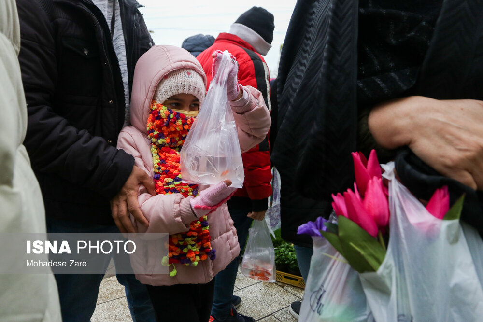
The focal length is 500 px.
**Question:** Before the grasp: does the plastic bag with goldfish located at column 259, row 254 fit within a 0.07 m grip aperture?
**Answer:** No

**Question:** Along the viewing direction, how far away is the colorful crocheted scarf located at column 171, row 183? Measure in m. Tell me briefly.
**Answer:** About 1.6 m from the camera.

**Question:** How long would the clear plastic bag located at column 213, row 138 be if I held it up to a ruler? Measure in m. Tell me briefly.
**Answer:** Estimated 0.4 m.

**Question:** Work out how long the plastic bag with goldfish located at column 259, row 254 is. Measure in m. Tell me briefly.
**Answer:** It measures roughly 0.3 m.

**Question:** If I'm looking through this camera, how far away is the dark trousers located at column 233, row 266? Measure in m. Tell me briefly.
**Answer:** Maybe 2.3 m.

